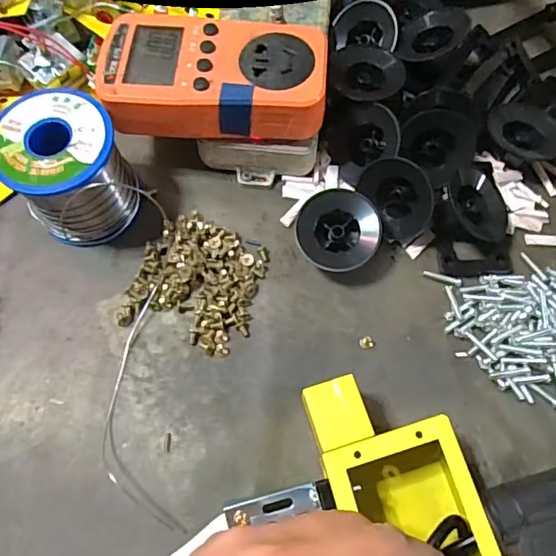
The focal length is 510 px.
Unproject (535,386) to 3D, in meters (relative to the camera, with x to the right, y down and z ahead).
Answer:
(0.143, 0.060, 0.282)

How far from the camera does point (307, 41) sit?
0.964 feet

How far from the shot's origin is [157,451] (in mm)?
268

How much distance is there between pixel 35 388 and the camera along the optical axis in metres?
0.282

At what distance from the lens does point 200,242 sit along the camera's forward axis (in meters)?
0.312

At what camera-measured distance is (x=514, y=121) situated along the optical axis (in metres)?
0.333

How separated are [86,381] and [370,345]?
0.524 ft

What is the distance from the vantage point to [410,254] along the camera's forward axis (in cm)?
31.6

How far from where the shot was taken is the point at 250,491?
0.261 m

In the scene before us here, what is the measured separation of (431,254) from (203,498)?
191mm

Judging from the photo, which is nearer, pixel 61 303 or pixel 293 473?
pixel 293 473

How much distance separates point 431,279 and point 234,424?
144 millimetres

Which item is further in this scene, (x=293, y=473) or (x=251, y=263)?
(x=251, y=263)

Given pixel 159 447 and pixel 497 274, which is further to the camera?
pixel 497 274

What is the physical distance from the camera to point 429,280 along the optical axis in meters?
0.309

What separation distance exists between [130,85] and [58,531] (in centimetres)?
23.5

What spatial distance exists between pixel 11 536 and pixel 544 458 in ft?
0.907

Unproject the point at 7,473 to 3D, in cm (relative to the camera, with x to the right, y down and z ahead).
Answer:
(-13.9, 10.0, 26.3)

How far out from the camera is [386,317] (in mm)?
302

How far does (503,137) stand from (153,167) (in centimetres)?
22.8

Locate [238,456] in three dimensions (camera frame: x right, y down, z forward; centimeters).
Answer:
(-2.1, 9.4, 26.8)
